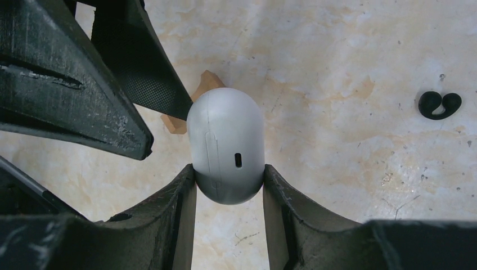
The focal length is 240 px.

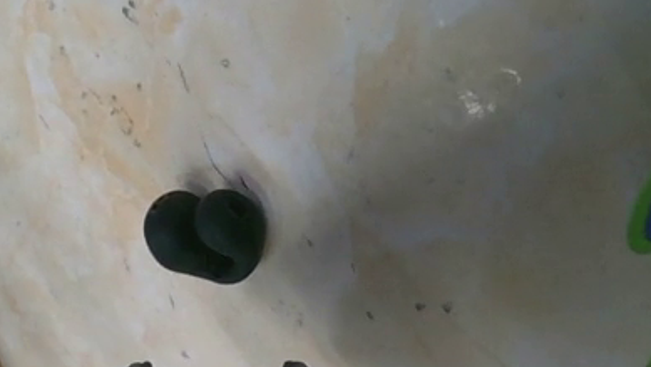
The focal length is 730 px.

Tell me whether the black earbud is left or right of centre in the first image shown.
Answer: right
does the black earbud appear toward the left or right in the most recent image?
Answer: left
